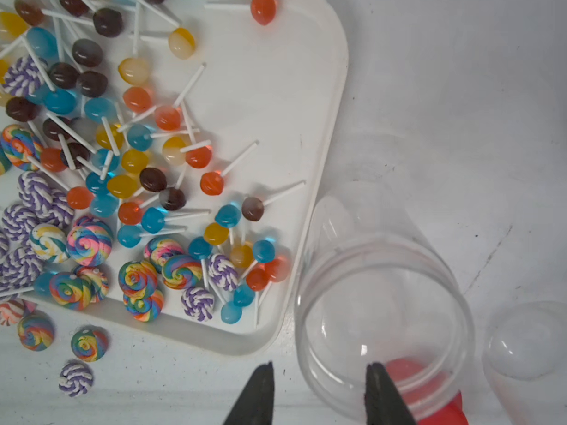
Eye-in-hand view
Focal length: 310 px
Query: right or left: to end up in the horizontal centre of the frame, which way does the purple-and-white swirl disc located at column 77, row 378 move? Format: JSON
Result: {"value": "right"}
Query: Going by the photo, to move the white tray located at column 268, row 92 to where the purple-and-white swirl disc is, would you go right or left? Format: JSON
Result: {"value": "left"}
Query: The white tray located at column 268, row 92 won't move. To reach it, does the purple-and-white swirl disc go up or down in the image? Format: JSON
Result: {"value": "up"}
